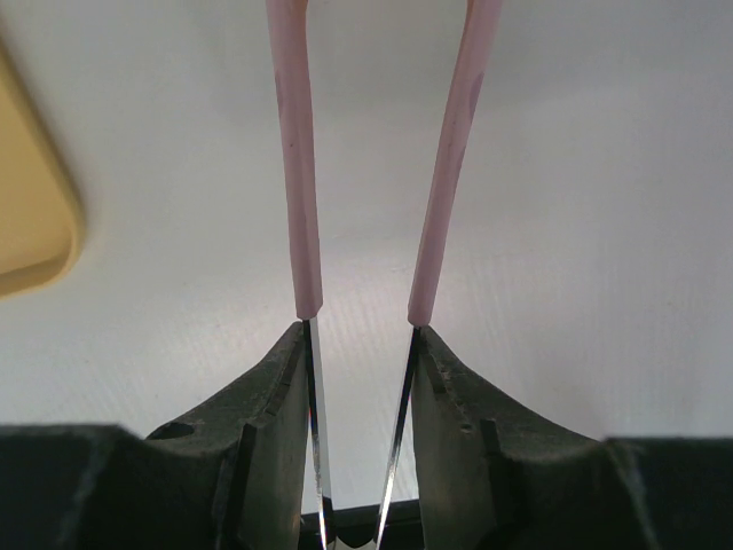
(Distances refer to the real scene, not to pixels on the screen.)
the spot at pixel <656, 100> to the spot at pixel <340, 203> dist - 140 millimeters
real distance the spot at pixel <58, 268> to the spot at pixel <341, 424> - 167 millimeters
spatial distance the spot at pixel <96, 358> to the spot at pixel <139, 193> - 101 millimeters
